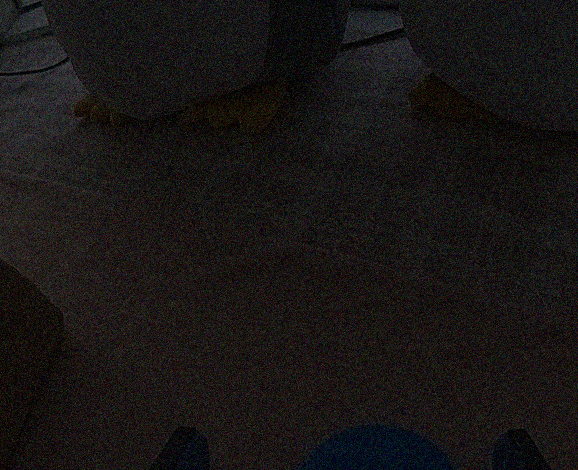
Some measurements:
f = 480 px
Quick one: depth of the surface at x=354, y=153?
Approx. 0.205 m.
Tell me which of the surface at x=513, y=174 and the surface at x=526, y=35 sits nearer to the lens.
The surface at x=526, y=35.
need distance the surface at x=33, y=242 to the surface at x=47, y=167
Approx. 0.067 m.
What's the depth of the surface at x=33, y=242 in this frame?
Approx. 0.235 m.
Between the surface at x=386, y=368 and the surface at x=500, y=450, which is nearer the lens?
The surface at x=500, y=450.
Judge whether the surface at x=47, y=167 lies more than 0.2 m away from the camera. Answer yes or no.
Yes.
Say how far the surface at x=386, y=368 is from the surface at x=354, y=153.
Approx. 0.098 m.
